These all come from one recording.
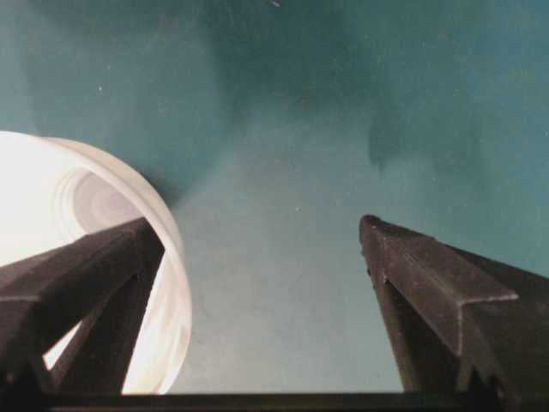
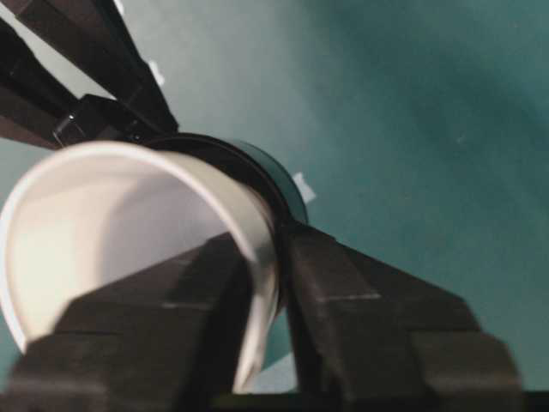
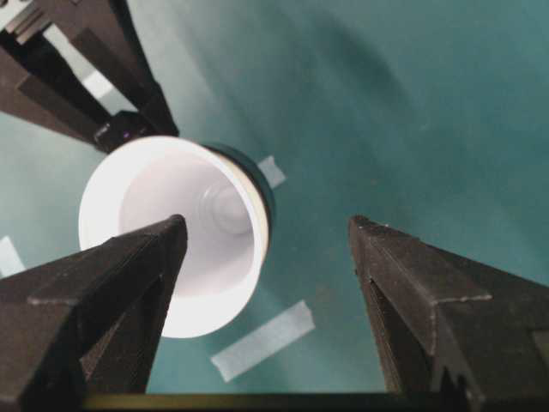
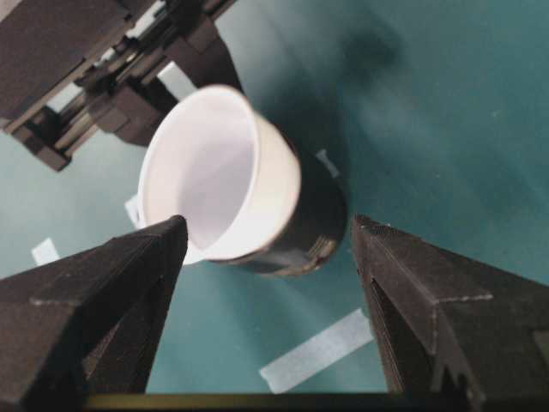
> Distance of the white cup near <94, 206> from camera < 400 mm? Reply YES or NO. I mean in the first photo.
YES
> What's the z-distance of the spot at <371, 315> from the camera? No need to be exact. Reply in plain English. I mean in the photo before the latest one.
The camera is 134 mm from the spot at <371, 315>.
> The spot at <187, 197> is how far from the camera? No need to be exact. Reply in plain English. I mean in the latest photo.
239 mm.
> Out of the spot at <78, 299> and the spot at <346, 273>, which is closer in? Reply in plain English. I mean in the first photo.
The spot at <78, 299> sits closer.
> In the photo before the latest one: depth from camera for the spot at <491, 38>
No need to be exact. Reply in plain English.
326 mm.
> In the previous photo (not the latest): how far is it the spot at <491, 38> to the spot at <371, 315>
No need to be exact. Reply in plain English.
I get 253 mm.
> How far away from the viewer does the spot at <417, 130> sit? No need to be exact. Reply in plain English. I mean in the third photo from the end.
Roughly 324 mm from the viewpoint.
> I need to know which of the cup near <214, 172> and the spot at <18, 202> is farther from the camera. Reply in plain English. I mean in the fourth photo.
I think the spot at <18, 202>.
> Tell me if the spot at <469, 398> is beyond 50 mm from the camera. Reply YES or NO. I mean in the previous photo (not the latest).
YES
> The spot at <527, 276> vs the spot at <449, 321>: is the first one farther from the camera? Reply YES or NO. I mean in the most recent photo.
YES
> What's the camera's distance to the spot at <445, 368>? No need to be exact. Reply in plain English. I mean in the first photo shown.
It's roughly 117 mm from the lens.
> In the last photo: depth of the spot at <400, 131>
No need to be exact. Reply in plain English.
About 313 mm.
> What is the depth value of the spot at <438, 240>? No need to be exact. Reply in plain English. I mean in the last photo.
It's 303 mm away.
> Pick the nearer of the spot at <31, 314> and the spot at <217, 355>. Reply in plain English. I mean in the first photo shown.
It looks like the spot at <31, 314> is nearer.
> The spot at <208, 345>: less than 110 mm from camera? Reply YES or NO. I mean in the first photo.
NO
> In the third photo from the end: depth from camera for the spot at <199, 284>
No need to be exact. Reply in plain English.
Its depth is about 108 mm.
